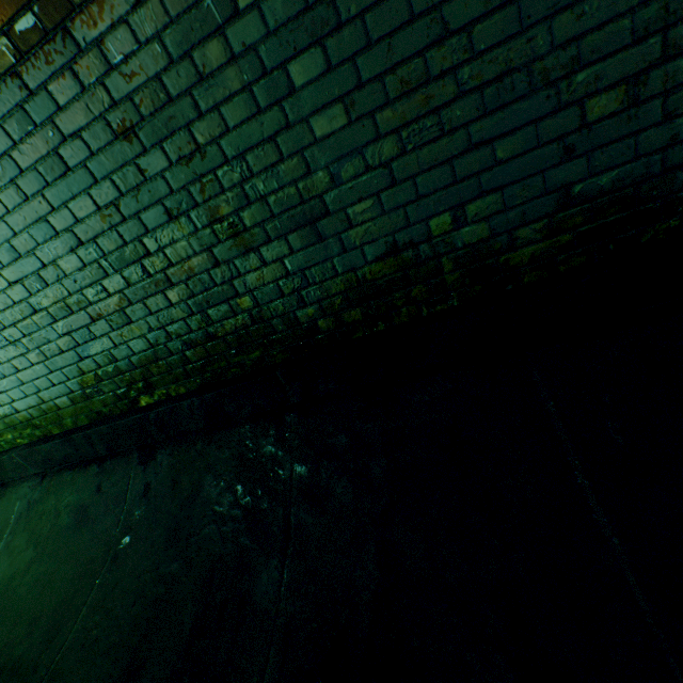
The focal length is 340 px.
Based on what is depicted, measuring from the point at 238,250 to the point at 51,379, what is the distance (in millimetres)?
1787

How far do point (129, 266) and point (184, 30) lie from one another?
42.5 inches

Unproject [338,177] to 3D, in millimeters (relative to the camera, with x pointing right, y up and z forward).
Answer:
(-11, 699, 1458)

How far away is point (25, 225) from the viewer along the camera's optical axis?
5.76 feet

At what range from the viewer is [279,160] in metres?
1.45

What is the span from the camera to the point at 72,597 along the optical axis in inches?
76.1

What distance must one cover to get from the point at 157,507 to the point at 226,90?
7.29 feet

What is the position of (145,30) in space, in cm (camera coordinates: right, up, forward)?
(-73, 115, 126)

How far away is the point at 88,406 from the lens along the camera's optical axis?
8.09 ft

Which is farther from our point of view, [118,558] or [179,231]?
[118,558]

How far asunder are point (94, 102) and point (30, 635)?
2.72m

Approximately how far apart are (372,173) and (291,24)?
1.85ft

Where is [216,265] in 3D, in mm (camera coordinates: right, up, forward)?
(-642, 390, 1747)

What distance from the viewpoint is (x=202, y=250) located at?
171 centimetres

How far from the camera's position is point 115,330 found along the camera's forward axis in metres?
2.06

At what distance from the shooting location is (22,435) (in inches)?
109

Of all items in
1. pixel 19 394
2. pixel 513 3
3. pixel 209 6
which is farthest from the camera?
pixel 19 394

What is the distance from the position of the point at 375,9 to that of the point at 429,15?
186 mm

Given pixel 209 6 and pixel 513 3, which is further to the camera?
pixel 209 6

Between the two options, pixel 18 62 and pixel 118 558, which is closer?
pixel 18 62

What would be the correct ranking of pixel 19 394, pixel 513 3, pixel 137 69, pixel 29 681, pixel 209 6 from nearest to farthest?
pixel 513 3 < pixel 209 6 < pixel 137 69 < pixel 29 681 < pixel 19 394

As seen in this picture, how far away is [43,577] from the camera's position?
2145 millimetres

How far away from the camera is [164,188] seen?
1.57 m
